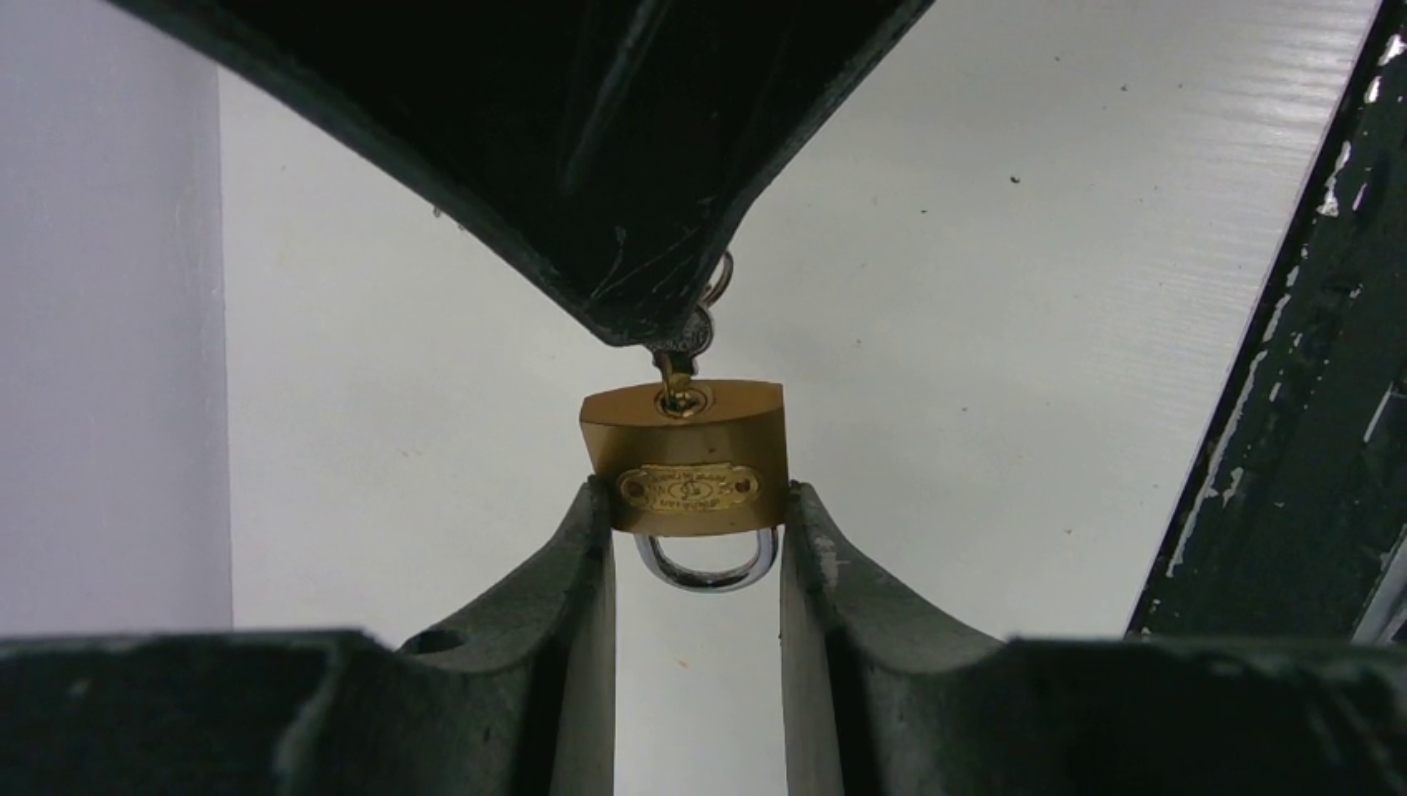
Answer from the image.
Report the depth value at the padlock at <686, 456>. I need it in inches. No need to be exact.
5 inches
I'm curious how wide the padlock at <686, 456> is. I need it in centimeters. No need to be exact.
2 centimeters
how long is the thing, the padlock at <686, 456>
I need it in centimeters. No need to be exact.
3 centimeters
